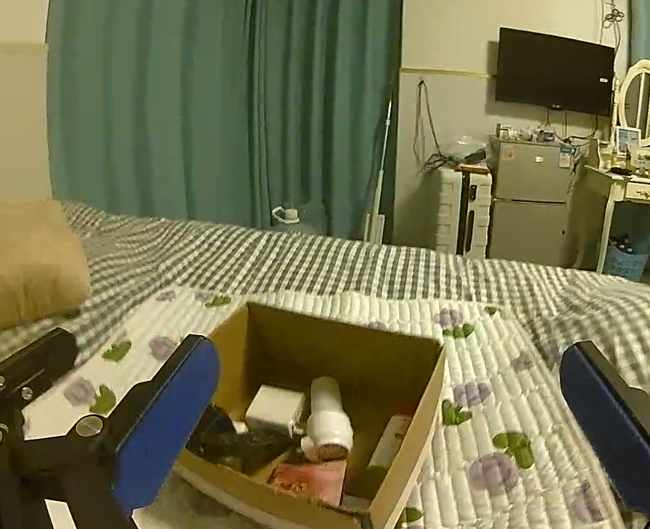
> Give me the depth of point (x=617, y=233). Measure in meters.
approximately 1.989 meters
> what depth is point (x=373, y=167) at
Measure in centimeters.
approximately 243.9 centimeters
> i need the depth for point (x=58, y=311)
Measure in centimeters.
approximately 42.8 centimeters
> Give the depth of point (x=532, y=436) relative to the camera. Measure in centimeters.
approximately 31.8 centimeters
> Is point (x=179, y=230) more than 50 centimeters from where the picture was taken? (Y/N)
Y
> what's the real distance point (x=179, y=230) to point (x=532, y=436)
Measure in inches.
approximately 30.0 inches
